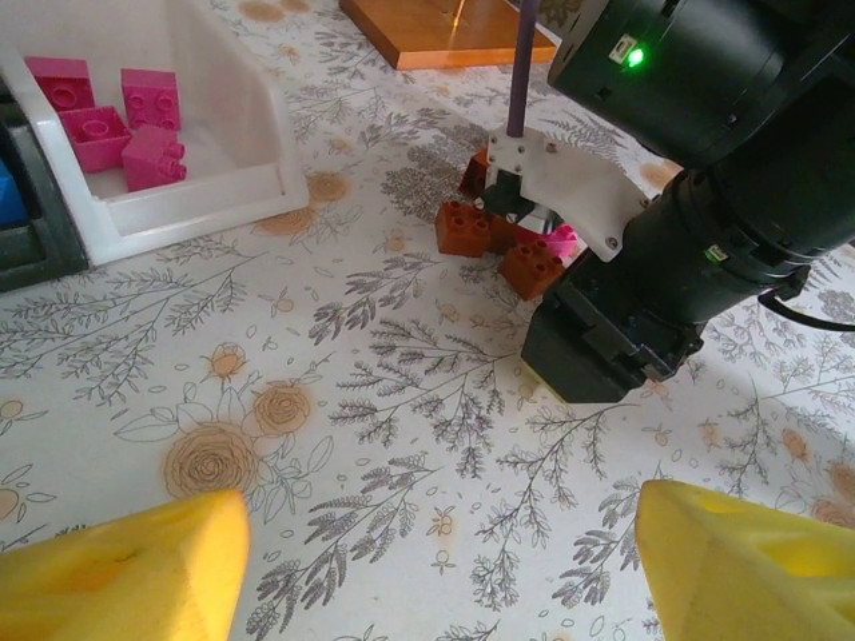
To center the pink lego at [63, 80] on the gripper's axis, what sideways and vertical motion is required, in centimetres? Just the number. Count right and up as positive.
(-22.6, 6.7)

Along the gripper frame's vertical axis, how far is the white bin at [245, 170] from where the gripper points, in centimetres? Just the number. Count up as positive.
2.2

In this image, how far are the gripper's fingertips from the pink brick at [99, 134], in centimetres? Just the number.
32.0

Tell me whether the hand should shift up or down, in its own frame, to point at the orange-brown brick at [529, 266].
down

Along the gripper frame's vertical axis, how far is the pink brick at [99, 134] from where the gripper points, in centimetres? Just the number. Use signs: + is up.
3.9

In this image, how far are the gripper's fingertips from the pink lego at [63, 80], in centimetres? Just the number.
36.1

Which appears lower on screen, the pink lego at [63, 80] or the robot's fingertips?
the robot's fingertips

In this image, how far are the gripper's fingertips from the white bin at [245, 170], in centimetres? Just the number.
25.1

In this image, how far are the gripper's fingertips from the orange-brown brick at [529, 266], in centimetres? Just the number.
26.7

